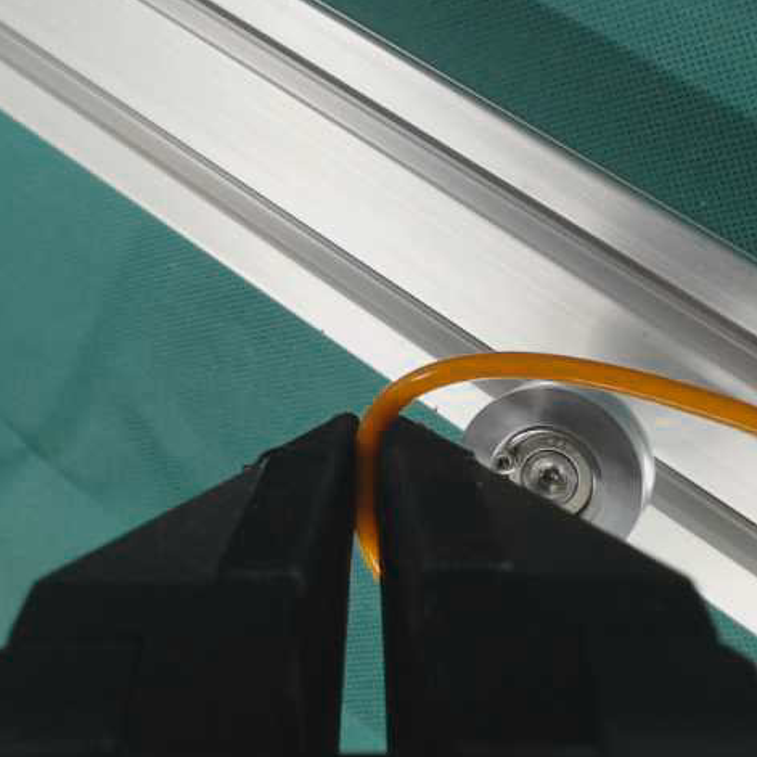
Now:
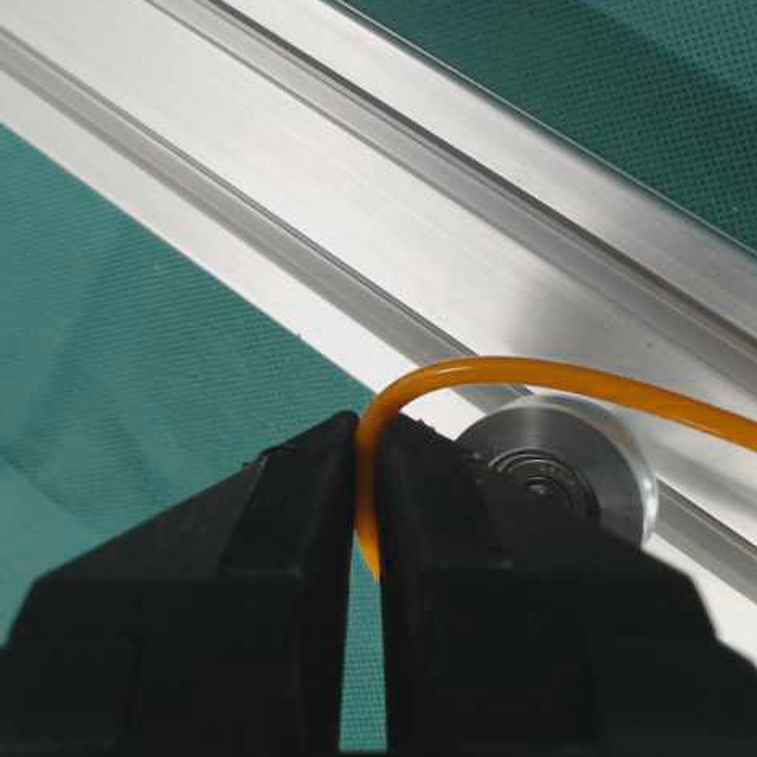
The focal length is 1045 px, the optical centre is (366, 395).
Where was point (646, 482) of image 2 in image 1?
[645, 459]
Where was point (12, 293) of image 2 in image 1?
[35, 289]
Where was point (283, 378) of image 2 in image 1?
[299, 368]
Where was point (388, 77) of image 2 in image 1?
[401, 88]
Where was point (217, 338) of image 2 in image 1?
[236, 331]
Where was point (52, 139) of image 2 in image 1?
[81, 144]
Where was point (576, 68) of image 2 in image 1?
[575, 78]
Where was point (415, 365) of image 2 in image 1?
[428, 355]
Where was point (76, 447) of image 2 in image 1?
[98, 435]
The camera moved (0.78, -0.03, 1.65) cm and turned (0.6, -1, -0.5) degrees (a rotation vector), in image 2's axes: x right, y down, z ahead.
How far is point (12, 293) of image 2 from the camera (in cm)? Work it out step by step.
Match in image 1: (35, 289)
Lens distortion: small
Without the rotation = (35, 289) rotated by (-0.6, 1, 0.5) degrees = (56, 298)
Parallax in x = 56 − 12 = 44 px
Pixels from centre = 56 − 366 = -310 px
Depth = (focal length × move right − pixels from centre × move ahead) / parallax = (1045 × 0.78 − (-310) × 1.65) / 44 = (815.1 − (-511.5)) / 44 = 1326.6 / 44 = 30.1 cm
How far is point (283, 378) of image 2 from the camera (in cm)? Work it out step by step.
Match in image 1: (299, 368)
Lens distortion: small
Without the rotation = (299, 368) rotated by (-0.6, 1, 0.5) degrees = (317, 378)
Parallax in x = 317 − 283 = 34 px
Pixels from centre = 317 − 366 = -49 px
Depth = (focal length × move right − pixels from centre × move ahead) / parallax = (1045 × 0.78 − (-49) × 1.65) / 34 = (815.1 − (-80.85)) / 34 = 895.95 / 34 = 26.4 cm
